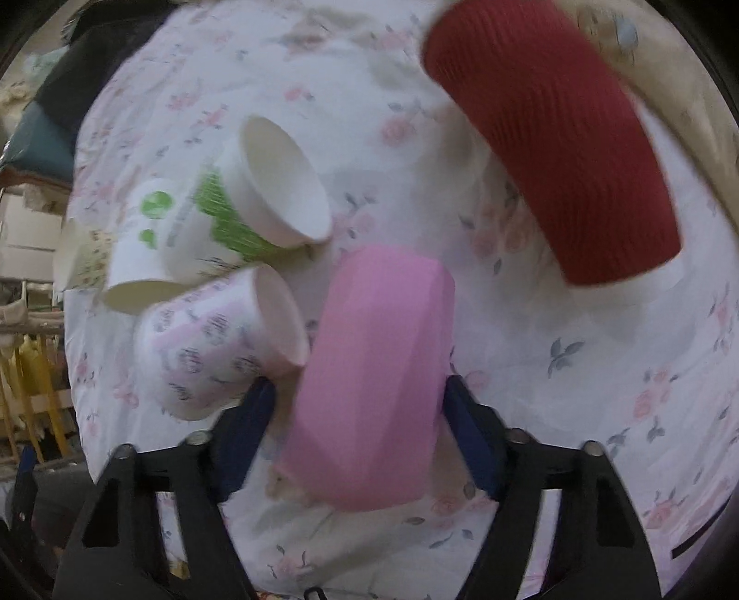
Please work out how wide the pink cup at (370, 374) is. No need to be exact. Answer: ~51 millimetres
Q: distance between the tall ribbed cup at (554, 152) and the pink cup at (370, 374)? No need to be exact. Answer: ~101 millimetres
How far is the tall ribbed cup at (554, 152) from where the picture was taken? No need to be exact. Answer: ~69 millimetres
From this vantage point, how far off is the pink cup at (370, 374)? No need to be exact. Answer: ~91 millimetres
